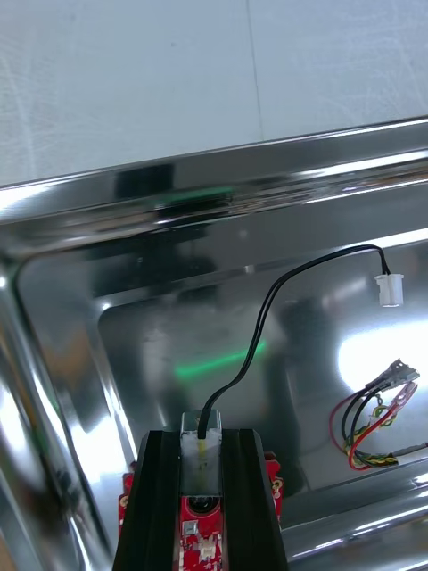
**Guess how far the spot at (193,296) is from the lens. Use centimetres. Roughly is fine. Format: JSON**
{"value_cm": 16}

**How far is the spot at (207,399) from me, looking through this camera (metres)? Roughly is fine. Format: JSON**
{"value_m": 0.18}

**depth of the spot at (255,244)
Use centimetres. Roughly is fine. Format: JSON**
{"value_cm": 16}

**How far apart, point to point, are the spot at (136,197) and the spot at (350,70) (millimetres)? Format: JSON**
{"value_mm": 109}

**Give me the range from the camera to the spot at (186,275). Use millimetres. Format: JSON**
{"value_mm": 161}

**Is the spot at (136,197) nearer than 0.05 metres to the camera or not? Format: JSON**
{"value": false}

